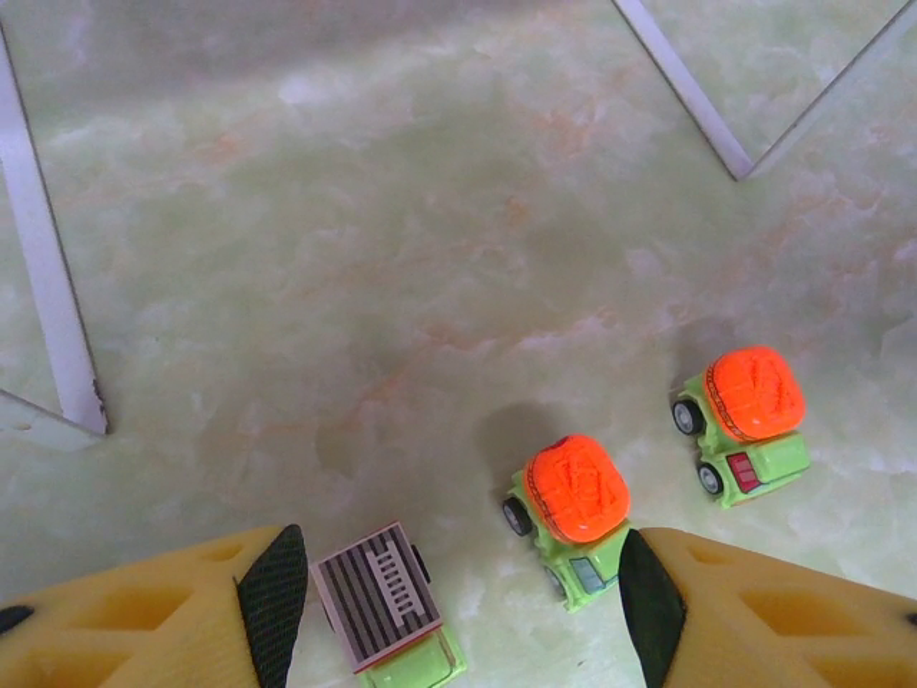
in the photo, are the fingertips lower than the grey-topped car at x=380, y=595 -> No
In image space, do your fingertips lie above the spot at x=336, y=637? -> Yes
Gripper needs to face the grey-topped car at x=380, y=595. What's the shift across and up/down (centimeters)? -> Left 2.2cm; down 5.6cm
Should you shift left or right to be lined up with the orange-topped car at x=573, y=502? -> Right
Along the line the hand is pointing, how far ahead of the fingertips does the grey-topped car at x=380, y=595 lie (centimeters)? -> 2.6cm
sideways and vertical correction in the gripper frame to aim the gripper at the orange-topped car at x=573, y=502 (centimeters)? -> Right 3.1cm; down 4.5cm
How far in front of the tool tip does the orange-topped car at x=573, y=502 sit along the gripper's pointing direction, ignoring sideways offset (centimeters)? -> 5.0cm
